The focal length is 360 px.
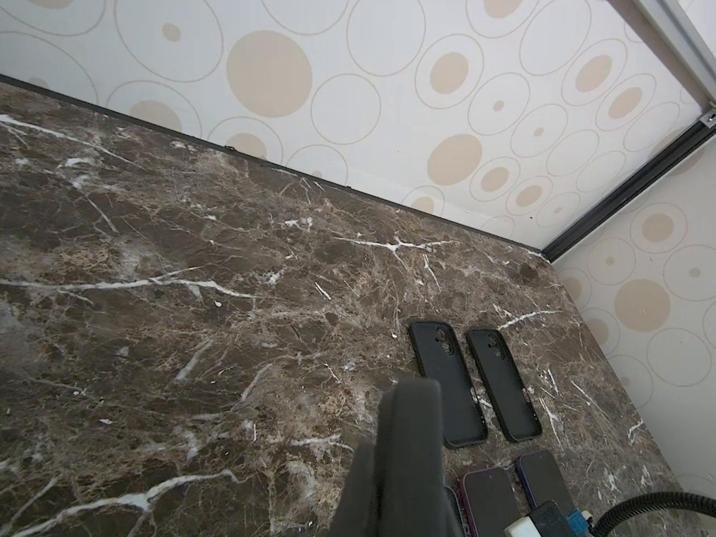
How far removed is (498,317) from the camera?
1.939 feet

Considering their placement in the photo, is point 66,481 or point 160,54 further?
point 160,54

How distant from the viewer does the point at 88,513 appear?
0.243 m

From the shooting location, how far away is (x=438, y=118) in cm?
56.3

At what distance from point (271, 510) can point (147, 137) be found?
1.300 feet

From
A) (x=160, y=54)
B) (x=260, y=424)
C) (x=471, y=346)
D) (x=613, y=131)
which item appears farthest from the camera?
(x=613, y=131)

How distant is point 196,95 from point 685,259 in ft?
2.953

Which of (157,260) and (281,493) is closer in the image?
(281,493)

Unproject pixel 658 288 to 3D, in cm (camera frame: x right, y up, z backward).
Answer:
(62.8, -3.9, -69.6)

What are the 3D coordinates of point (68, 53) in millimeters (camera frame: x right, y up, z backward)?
(-311, 219, -416)

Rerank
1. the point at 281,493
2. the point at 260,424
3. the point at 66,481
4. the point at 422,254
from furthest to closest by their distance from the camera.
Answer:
the point at 422,254
the point at 260,424
the point at 281,493
the point at 66,481

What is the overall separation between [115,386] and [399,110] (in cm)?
46.7

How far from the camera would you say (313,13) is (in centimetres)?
42.6

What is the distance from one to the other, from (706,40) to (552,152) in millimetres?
266

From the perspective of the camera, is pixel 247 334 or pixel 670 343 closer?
pixel 247 334

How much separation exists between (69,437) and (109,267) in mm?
133

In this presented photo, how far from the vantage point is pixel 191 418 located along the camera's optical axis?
29.9 centimetres

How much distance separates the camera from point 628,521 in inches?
18.39

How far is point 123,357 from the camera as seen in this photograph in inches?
11.91

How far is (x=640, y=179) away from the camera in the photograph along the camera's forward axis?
2.385 ft

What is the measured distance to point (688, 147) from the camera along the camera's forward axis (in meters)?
0.660

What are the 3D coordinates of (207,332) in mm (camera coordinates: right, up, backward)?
(-135, -54, -345)

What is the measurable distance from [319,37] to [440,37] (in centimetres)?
16.2
